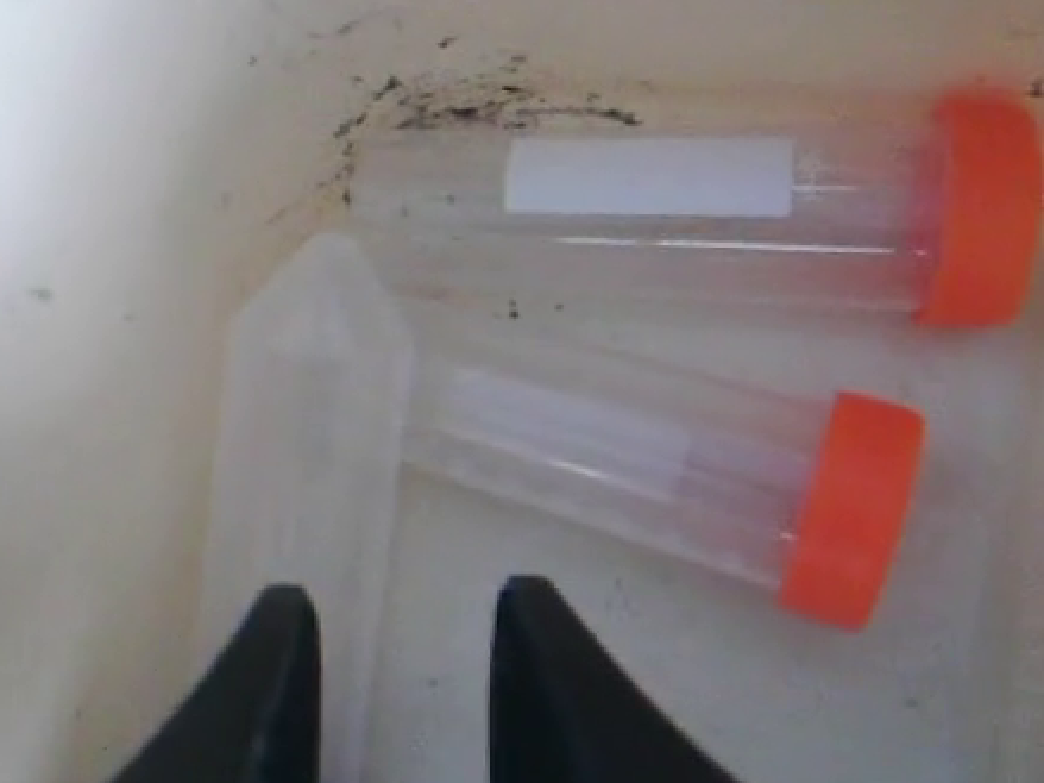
(1) Please work out how wide the white label seen at (x=557, y=177) is. Give it in cm. Digits only.
Solution: 1.3
(2) Figure out the length of the white label seen at (x=557, y=177). Give it in cm. Digits only.
Solution: 4.8
(3) How long would the orange cap seen at (x=873, y=439) be if I held it up to a ruler (cm)? Digits only.
Solution: 3.5
(4) Can you tell how far the orange cap seen at (x=873, y=439) is from the camera (cm)? Digits only.
Solution: 17.7
(5) what is distance of the white label seen at (x=557, y=177) to the camera
Give it in cm. Digits only.
Solution: 20.2
